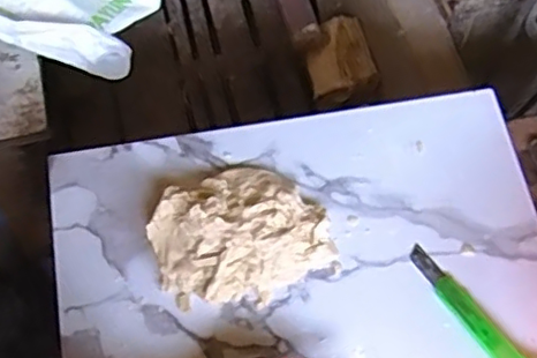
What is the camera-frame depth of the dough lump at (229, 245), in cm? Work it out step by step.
Edges: (146, 237), (332, 238)
Actual size across the line of sight ≈ 18.3 cm
Size in pixels = √((332 - 146)² + (238 - 237)²) = 186 px
Focal length ≈ 680 px
Distance = focal length · actual size / size in pixels = 680 · 18.3 / 186 = 66.9 cm
